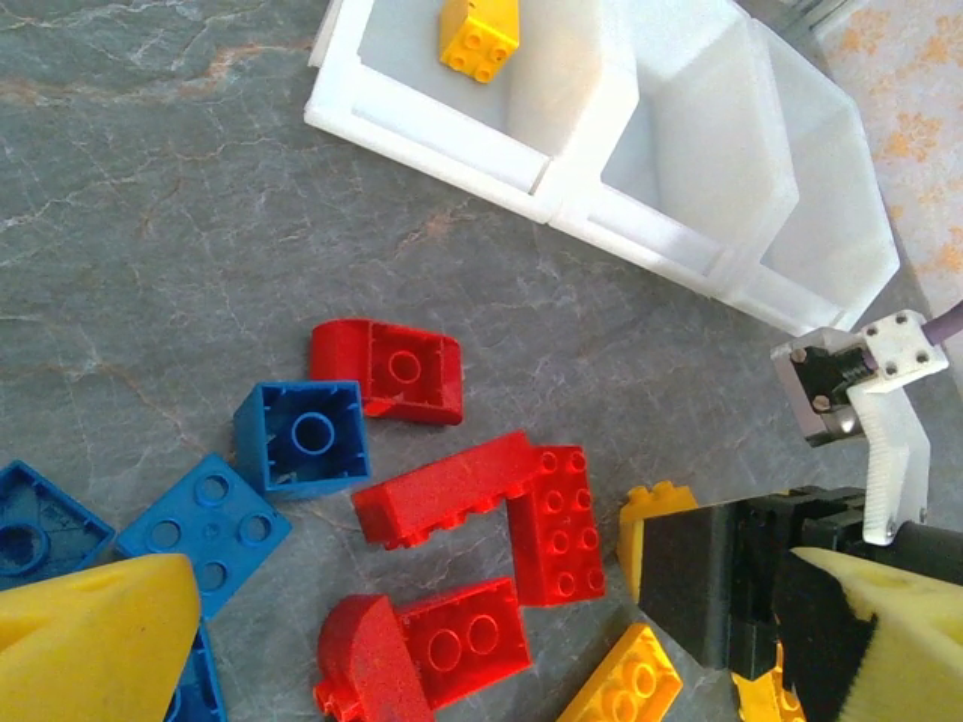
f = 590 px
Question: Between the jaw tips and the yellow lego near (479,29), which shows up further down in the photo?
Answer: the jaw tips

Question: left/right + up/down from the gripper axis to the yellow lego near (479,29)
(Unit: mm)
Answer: left 3mm / up 94mm

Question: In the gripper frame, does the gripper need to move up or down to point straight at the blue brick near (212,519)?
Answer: down

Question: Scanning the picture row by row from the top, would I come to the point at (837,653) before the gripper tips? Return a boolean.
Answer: false

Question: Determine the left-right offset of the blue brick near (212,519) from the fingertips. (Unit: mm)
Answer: left 73mm

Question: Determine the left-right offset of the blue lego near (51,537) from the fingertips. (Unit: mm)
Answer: left 115mm

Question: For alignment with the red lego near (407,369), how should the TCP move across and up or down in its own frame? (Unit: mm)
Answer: left 29mm / down 30mm

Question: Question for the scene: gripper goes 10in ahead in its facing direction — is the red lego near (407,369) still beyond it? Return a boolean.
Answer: false

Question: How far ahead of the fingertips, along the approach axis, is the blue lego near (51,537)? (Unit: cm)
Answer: ~5.0cm

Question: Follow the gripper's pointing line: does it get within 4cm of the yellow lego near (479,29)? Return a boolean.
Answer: false

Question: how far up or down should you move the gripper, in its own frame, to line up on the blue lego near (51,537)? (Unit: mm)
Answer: down 39mm

